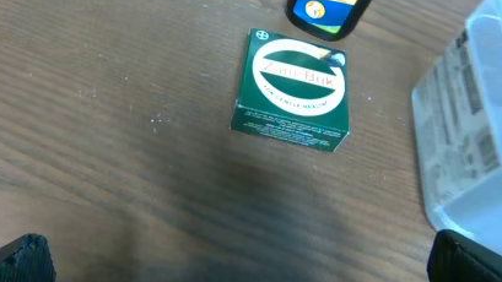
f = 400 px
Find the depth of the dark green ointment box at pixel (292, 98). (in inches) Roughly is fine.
9
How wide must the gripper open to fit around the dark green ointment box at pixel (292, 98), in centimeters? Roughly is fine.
6
